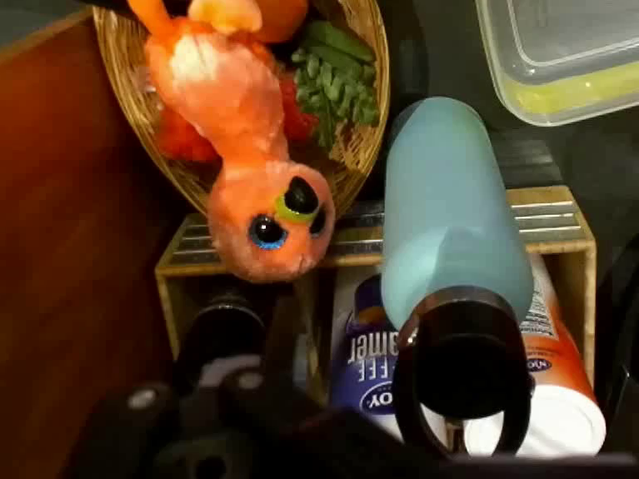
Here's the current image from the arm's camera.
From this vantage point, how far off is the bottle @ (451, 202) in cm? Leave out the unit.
31
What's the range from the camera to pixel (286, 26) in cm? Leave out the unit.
38
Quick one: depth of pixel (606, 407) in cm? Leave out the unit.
49
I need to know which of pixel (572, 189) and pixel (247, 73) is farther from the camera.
pixel (572, 189)
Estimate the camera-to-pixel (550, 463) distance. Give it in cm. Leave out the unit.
9
